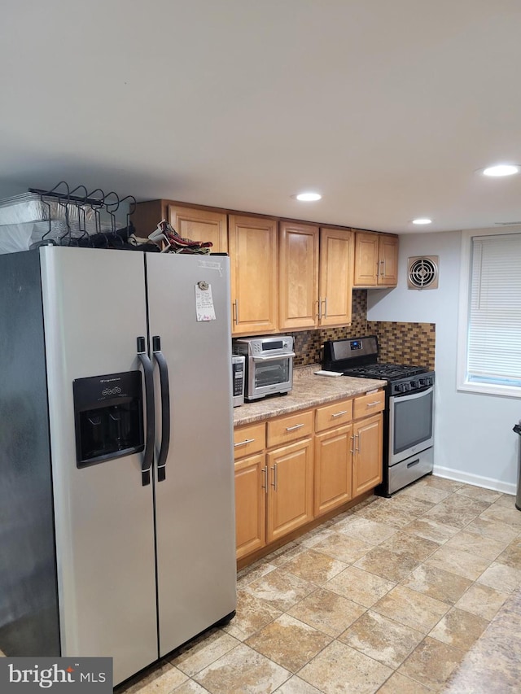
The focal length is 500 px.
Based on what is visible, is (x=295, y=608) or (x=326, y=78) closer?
(x=326, y=78)

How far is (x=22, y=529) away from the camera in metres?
2.06

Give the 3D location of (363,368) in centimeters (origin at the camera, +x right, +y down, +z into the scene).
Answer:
(94, 19, 457)

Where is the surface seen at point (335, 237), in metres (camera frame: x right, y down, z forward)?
(0.58, -0.85, 3.90)

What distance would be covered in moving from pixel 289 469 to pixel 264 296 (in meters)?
1.14

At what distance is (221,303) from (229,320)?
10cm

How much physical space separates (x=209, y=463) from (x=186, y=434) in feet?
0.70

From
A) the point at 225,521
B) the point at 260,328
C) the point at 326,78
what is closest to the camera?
the point at 326,78

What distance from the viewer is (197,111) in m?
1.43

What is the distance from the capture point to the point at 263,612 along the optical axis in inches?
103

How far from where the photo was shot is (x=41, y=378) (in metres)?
1.84

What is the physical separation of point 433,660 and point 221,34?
255 centimetres

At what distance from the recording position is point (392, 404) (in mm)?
3984

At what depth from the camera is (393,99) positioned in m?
1.37

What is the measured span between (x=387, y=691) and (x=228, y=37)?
240 cm

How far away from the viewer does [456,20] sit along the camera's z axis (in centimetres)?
97

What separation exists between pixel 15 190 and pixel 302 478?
2376 mm

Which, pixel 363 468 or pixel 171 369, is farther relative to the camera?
pixel 363 468

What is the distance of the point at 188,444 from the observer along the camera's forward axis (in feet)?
7.30

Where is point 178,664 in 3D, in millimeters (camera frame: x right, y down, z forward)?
(-366, 1422, 2250)

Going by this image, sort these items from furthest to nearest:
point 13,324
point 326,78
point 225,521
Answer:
point 225,521
point 13,324
point 326,78

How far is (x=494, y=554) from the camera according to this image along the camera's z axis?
3199 millimetres

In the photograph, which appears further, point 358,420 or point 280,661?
point 358,420
